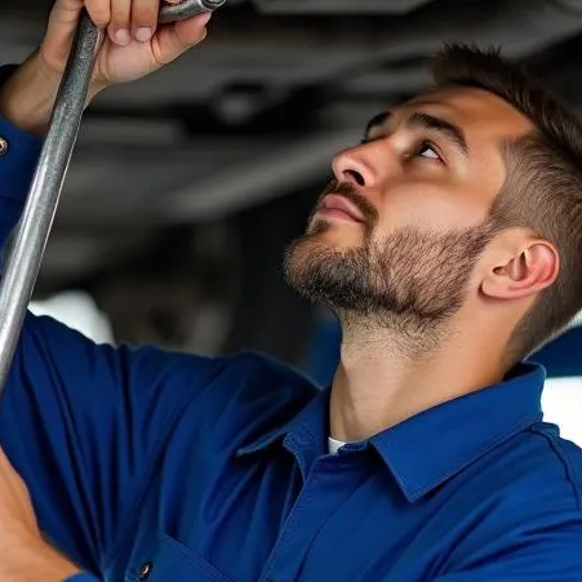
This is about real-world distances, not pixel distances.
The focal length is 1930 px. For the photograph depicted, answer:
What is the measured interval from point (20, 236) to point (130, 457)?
382 millimetres

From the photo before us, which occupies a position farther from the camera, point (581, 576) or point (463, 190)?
point (463, 190)

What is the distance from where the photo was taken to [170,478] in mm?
1740

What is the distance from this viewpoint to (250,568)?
161 centimetres

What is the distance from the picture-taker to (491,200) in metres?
1.68

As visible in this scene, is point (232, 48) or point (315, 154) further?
point (315, 154)

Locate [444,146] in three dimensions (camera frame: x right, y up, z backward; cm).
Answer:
(14, 13, -169)

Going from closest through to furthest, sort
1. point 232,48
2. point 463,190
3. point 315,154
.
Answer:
point 463,190
point 232,48
point 315,154

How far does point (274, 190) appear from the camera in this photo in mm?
3226

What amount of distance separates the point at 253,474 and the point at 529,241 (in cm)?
32

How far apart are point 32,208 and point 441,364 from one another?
39 centimetres

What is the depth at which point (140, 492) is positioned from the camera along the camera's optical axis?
1.80m

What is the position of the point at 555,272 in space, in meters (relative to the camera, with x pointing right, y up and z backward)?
(0.23, 0.02, -1.71)

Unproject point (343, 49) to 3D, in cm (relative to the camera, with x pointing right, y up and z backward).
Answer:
(7, 31, -244)

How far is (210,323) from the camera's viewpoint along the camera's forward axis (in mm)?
3646

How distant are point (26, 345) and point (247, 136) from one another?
1167mm

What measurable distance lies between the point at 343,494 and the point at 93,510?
326 mm

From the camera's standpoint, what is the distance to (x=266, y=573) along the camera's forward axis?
156 cm

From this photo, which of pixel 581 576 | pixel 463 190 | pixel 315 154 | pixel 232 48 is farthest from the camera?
pixel 315 154

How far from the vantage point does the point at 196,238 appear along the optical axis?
3.72 m

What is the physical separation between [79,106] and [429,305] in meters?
0.34

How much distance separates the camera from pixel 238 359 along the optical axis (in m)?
1.91
